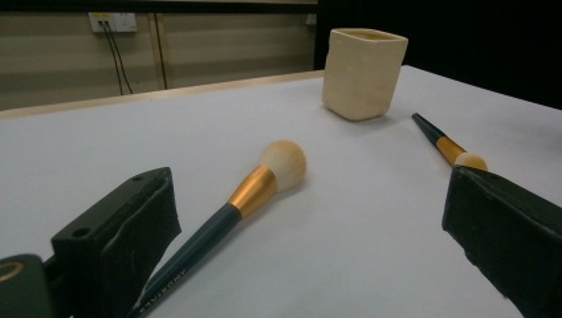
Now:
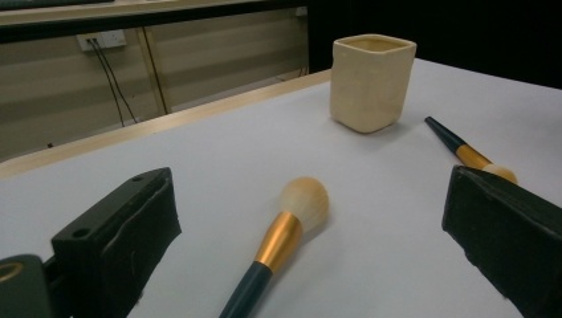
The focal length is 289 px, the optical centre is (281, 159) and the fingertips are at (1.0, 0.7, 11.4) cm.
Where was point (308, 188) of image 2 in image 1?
[286, 148]
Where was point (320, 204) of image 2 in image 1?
[296, 165]
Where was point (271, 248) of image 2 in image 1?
[244, 194]
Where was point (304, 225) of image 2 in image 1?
[278, 181]
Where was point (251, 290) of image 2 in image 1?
[219, 225]
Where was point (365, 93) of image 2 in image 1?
[355, 79]
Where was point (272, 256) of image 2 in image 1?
[244, 201]
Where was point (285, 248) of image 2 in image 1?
[258, 197]
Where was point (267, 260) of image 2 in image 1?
[238, 203]
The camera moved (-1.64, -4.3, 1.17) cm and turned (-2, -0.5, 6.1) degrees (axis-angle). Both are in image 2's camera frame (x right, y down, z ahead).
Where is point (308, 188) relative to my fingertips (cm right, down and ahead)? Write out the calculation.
In image 1: (286, 148)
Lens distortion: small
Corrected for the turn = (286, 148) rotated by (2, 0.5, -6.1) degrees = (287, 137)
Disparity in y = 137 - 188 = -51 px
Pixels from centre = 137 - 159 = -22 px
Depth = (focal length * move down - pixels from centre * move ahead) / disparity = (289 * (-4.3) - (-22) * 1.17) / (-51) = (-1242.7 - (-25.74)) / (-51) = -1216.96 / (-51) = 23.9 cm
Right of the camera = (x - centre x) * depth / focal length = (308 - 281) * 23.9 / 289 = 2.2 cm
Down from the camera = (y - centre y) * depth / focal length = (188 - 159) * 23.9 / 289 = 2.4 cm
Offset = (right, down, depth) - fingertips = (2.2, 2.4, 23.9) - (1.0, 0.7, 11.4) = (1.2, 1.7, 12.5) cm
Between the fingers? no
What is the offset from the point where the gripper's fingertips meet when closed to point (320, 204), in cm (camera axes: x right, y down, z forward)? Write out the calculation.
In image 1: (296, 165)
Lens distortion: small
Corrected for the turn = (296, 165) rotated by (2, 0.5, -6.1) degrees = (299, 153)
Disparity in y = 153 - 204 = -51 px
Pixels from centre = 153 - 159 = -6 px
Depth = (focal length * move down - pixels from centre * move ahead) / disparity = (289 * (-4.3) - (-6) * 1.17) / (-51) = (-1242.7 - (-7.02)) / (-51) = -1235.68 / (-51) = 24.2 cm
Right of the camera = (x - centre x) * depth / focal length = (320 - 281) * 24.2 / 289 = 3.3 cm
Down from the camera = (y - centre y) * depth / focal length = (204 - 159) * 24.2 / 289 = 3.8 cm
Offset = (right, down, depth) - fingertips = (3.3, 3.8, 24.2) - (1.0, 0.7, 11.4) = (2.3, 3.1, 12.8) cm
Between the fingers? no
